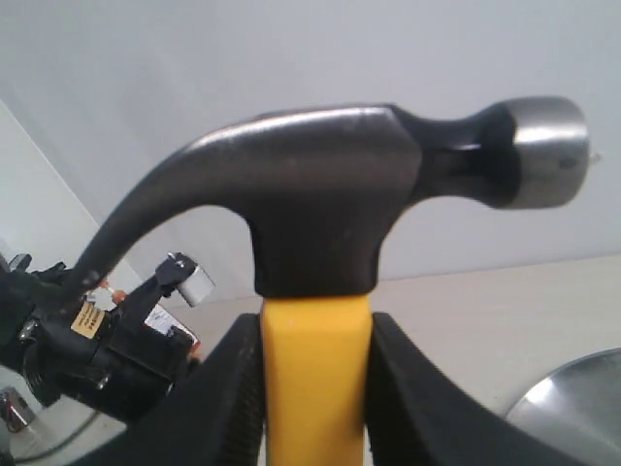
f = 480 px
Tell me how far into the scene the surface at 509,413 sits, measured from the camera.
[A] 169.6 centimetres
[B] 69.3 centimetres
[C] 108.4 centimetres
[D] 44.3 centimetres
D
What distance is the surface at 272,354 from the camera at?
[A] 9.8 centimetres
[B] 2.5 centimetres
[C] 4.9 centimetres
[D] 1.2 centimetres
A
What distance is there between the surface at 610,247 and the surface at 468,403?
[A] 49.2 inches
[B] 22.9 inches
B
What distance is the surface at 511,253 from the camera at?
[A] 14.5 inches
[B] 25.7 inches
B
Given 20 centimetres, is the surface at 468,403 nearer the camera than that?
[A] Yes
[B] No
A
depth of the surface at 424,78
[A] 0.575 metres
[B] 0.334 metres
A
